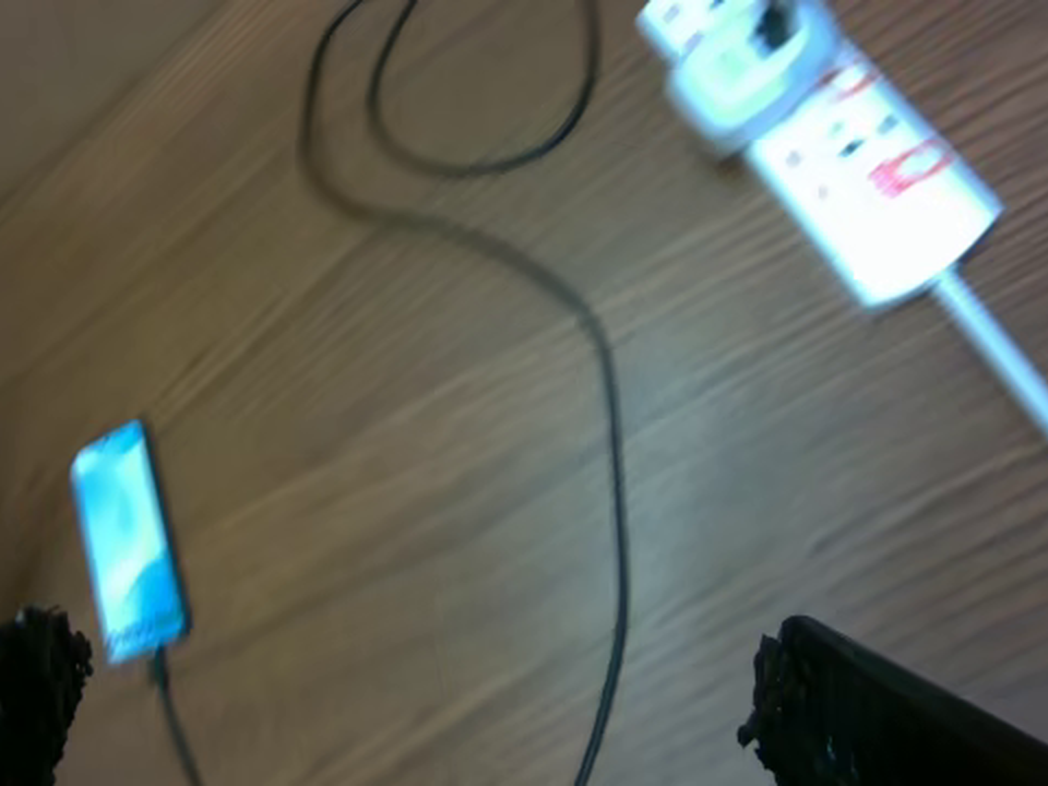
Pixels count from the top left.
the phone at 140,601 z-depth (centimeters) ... 49.3
